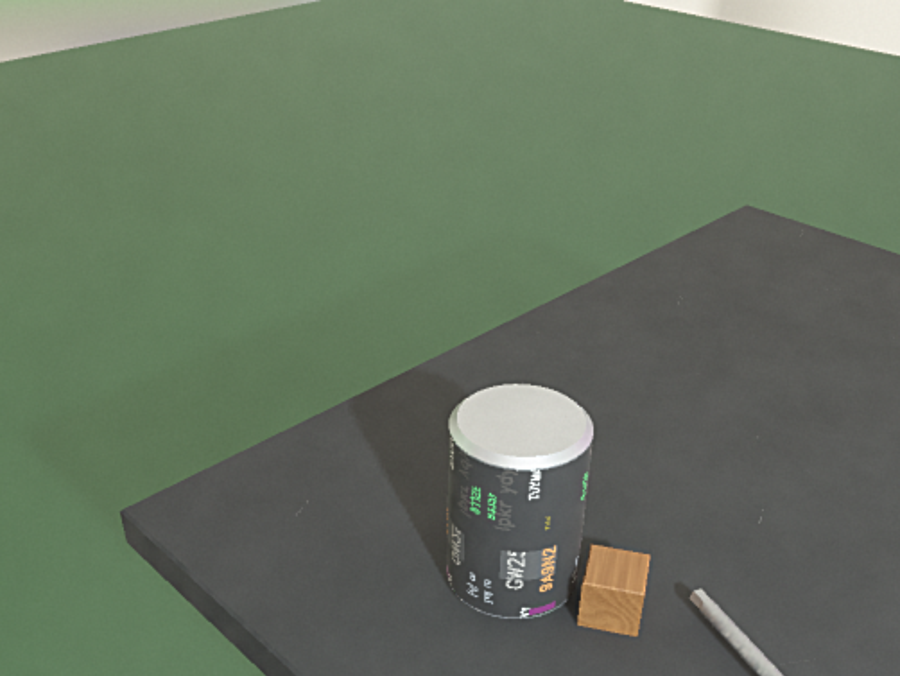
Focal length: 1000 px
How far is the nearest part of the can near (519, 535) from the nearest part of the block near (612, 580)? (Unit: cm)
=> approx. 0.5 cm
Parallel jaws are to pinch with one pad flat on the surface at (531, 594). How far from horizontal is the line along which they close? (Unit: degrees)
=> approx. 0 degrees
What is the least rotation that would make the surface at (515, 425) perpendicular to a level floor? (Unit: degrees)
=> approx. 90 degrees
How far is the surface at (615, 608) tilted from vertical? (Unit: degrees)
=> approx. 0 degrees
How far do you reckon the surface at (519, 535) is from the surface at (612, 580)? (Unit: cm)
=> approx. 6.0 cm
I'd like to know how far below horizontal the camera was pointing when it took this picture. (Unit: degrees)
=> approx. 30 degrees
